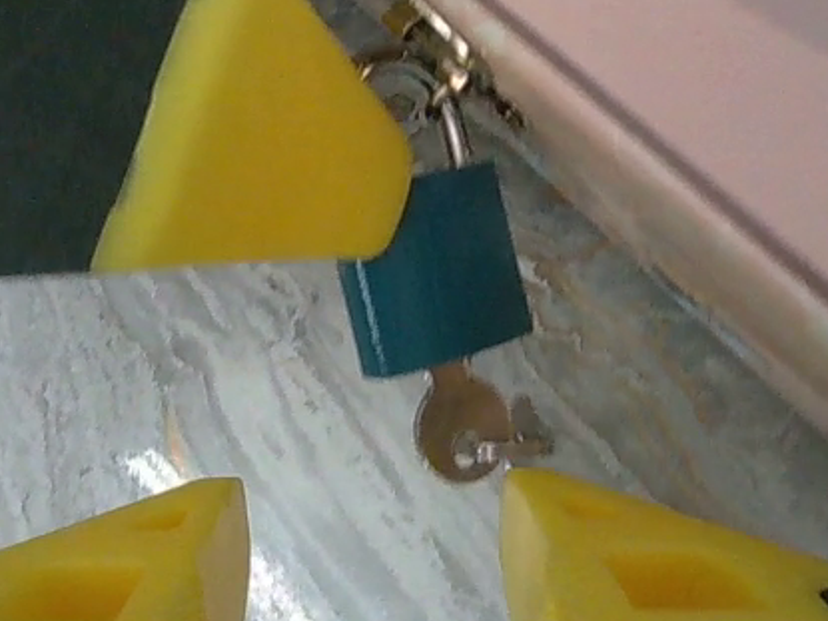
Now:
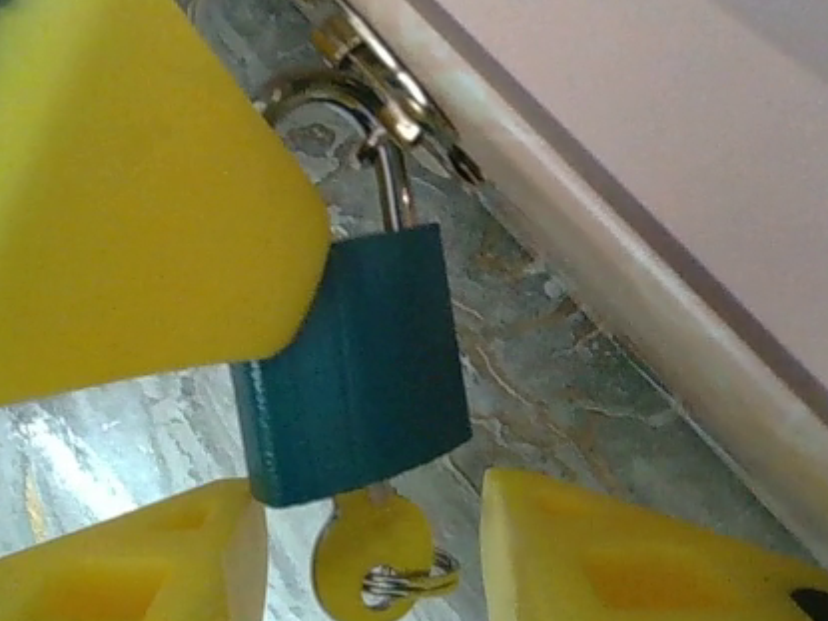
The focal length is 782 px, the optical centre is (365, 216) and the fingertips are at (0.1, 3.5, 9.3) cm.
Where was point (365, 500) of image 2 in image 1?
[455, 373]
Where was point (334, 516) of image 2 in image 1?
[432, 385]
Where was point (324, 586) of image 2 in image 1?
[429, 445]
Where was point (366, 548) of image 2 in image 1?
[458, 416]
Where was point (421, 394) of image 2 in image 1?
[488, 289]
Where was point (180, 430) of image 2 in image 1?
[296, 367]
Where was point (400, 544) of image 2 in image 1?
[485, 416]
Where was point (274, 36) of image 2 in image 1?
[355, 26]
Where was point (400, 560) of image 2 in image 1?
[485, 429]
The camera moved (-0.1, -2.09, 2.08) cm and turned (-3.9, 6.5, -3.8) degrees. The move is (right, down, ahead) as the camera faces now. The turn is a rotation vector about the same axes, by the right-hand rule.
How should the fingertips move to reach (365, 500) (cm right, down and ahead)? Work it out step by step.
Match in image 1: (455, 373)
Lens distortion: small
With the camera's turn undone = (455, 373) rotated by (3.9, -6.5, 3.8) degrees = (357, 320)
Parallax in y = 320 - 500 = -180 px
Pixels from centre = 320 - 216 = 104 px
Depth = (focal length * move down - pixels from centre * move ahead) / parallax = (782 * (-2.09) - 104 * 2.08) / (-180) = (-1634.38 - 216.32) / (-180) = -1850.7 / (-180) = 10.3 cm
Right of the camera = (x - centre x) * depth / focal length = (365 - 365) * 10.3 / 782 = 0.0 cm
Down from the camera = (y - centre y) * depth / focal length = (500 - 216) * 10.3 / 782 = 3.7 cm
From the fingertips = (right, down, depth) - fingertips = (0.0, 3.7, 10.3) - (0.1, 3.5, 9.3) = (-0.1, 0.2, 1.0) cm
Between the fingers? maybe
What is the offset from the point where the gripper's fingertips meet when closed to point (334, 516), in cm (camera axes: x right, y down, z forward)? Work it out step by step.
Match in image 1: (432, 385)
Lens distortion: small
With the camera's turn undone = (432, 385) rotated by (3.9, -6.5, 3.8) degrees = (333, 331)
Parallax in y = 331 - 516 = -185 px
Pixels from centre = 331 - 216 = 115 px
Depth = (focal length * move down - pixels from centre * move ahead) / parallax = (782 * (-2.09) - 115 * 2.08) / (-185) = (-1634.38 - 239.2) / (-185) = -1873.58 / (-185) = 10.1 cm
Right of the camera = (x - centre x) * depth / focal length = (334 - 365) * 10.1 / 782 = -0.4 cm
Down from the camera = (y - centre y) * depth / focal length = (516 - 216) * 10.1 / 782 = 3.9 cm
From the fingertips = (right, down, depth) - fingertips = (-0.4, 3.9, 10.1) - (0.1, 3.5, 9.3) = (-0.5, 0.4, 0.8) cm
Between the fingers? maybe
